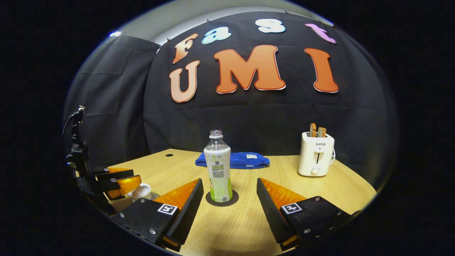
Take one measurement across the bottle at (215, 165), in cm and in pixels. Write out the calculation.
Physical span ≈ 3.6 cm
Edges: (207, 166), (229, 165)
Span in pixels = √((229 − 207)² + (166 − 165)²) = 22 px
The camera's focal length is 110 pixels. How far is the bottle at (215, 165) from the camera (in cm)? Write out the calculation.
Distance = focal length × physical span ÷ span in pixels = 110 × 3.6 ÷ 22 = 18.0 cm
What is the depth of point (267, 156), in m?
0.416
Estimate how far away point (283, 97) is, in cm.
33.6
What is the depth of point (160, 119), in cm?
59.9
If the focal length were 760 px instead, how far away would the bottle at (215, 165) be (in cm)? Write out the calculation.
Distance = focal length × physical span ÷ span in pixels = 760 × 3.6 ÷ 22 = 124.4 cm
